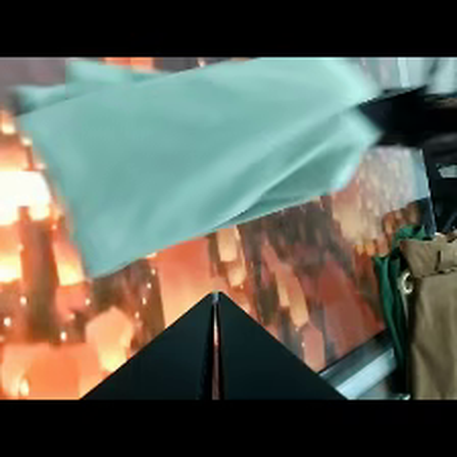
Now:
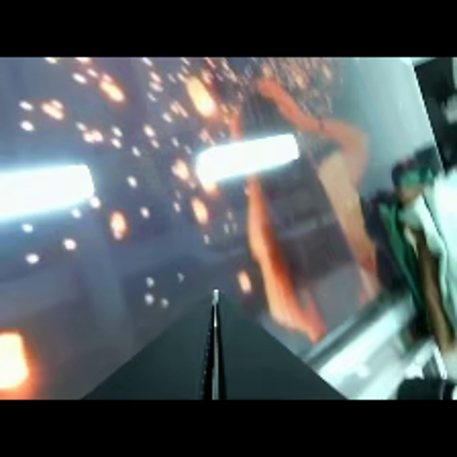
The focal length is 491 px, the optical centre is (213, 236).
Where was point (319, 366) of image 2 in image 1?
hidden
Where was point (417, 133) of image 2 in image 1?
[417, 191]
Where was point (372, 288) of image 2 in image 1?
[358, 335]
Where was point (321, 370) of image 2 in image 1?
hidden
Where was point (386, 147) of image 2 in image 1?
[387, 201]
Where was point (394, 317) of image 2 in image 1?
[376, 366]
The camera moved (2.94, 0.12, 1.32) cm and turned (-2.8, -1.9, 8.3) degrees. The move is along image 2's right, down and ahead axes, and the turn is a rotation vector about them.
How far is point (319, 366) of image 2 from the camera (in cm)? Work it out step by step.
Same point in image 1: hidden, so can't triangulate
Depth ≈ 68.7 cm
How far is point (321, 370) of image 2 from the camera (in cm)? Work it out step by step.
Same point in image 1: hidden, so can't triangulate
Depth ≈ 68.8 cm
